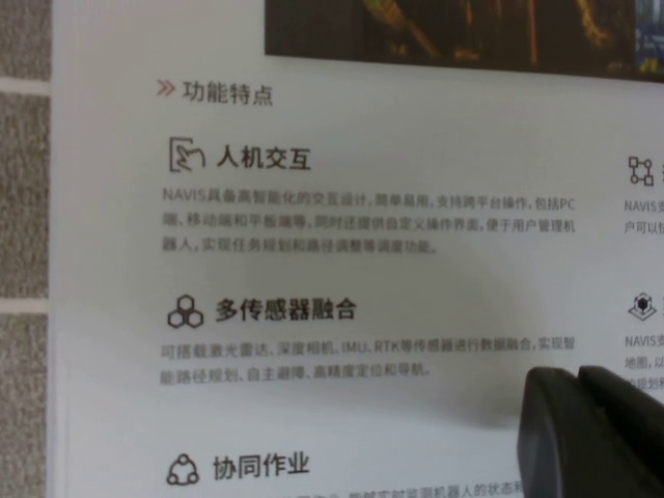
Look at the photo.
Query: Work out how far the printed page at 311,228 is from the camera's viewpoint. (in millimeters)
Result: 127
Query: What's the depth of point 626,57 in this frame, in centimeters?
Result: 14.7
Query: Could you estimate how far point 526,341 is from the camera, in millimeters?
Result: 135
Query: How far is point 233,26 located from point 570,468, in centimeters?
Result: 10.1
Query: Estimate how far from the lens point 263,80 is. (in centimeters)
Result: 12.7
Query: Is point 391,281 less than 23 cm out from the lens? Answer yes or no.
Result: Yes
